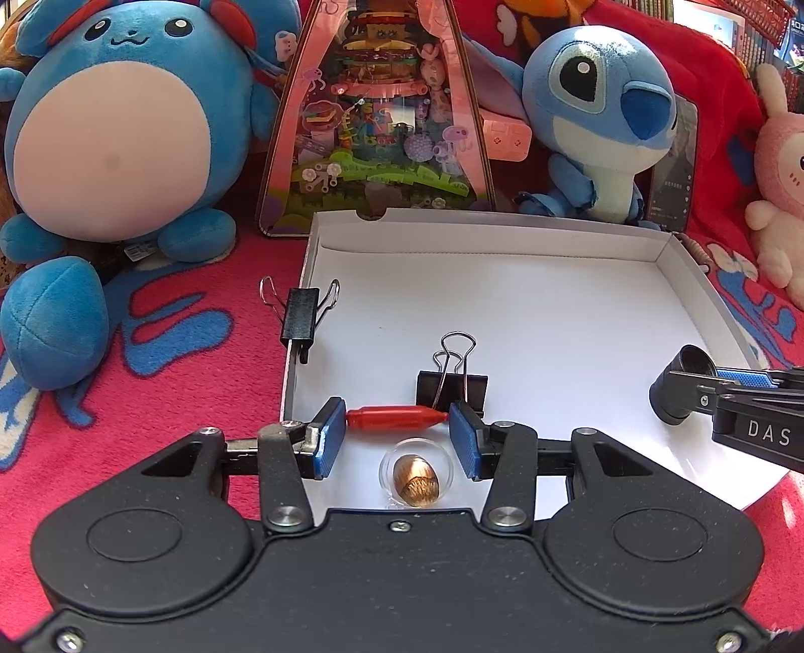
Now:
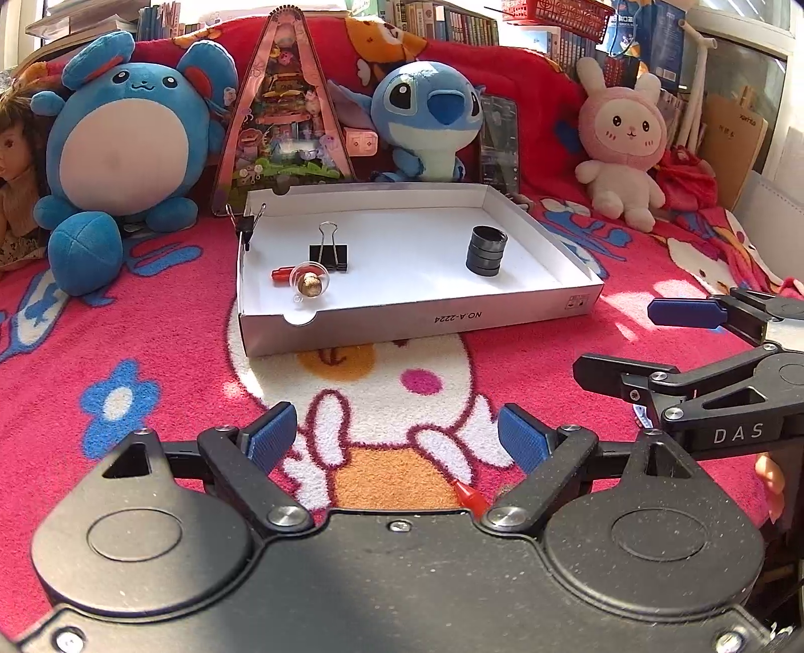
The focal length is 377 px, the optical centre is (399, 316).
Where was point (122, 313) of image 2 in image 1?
[105, 453]
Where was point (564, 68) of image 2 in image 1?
[748, 72]
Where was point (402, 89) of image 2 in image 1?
[583, 67]
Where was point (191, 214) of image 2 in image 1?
[224, 240]
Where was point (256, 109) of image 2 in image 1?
[332, 68]
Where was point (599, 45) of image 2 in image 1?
[777, 51]
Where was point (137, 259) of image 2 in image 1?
[137, 321]
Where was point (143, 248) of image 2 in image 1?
[148, 299]
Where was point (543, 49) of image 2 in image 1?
[728, 42]
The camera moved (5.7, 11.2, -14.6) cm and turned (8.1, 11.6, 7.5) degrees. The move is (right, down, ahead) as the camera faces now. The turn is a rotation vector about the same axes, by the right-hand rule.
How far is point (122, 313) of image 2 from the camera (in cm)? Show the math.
Match in image 1: (105, 453)
Lens distortion: too large to triangulate
Estimated depth ≈ 24.1 cm
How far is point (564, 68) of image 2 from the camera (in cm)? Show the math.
Match in image 1: (748, 72)
Lens distortion: too large to triangulate
Estimated depth ≈ 52.5 cm
